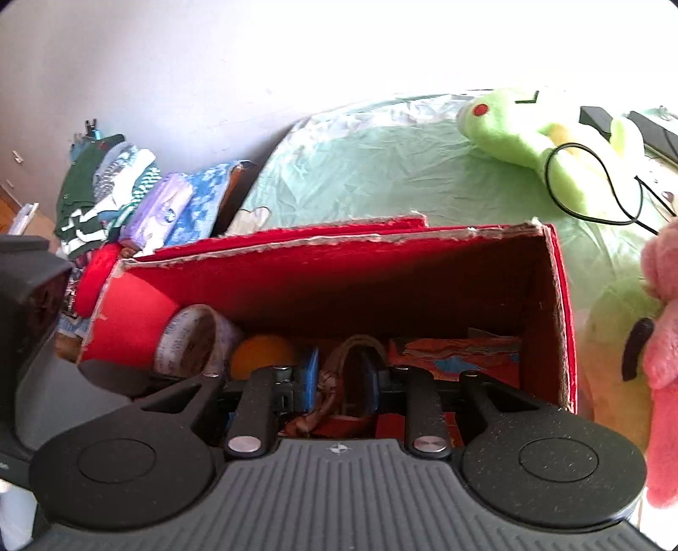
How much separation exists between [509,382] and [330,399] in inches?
4.05

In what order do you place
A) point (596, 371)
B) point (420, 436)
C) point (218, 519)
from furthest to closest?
1. point (596, 371)
2. point (420, 436)
3. point (218, 519)

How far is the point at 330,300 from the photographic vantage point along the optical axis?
0.187 metres

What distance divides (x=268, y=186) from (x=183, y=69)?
0.353 meters

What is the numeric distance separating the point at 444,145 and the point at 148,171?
63.9cm

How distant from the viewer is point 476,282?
141 millimetres

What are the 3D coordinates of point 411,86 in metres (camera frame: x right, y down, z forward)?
(0.110, -0.299, 0.426)

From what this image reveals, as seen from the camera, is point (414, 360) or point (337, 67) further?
point (337, 67)

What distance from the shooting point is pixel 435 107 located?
395mm

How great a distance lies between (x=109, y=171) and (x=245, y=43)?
376mm

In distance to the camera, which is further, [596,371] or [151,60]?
[151,60]

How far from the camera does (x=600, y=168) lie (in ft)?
0.594

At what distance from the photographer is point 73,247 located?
531 mm

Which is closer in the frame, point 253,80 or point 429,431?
point 429,431

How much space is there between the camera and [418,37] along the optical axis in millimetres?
352

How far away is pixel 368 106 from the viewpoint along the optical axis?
0.450 metres

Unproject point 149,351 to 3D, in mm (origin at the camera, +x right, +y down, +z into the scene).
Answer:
(-171, 67, 238)

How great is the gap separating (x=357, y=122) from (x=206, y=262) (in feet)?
1.178

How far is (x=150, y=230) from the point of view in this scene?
471 millimetres

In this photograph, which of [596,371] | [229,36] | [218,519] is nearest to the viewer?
[218,519]

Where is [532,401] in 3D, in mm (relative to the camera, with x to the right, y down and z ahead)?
(51, 33, 68)

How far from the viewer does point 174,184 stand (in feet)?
1.650

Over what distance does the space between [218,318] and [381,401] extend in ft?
0.583
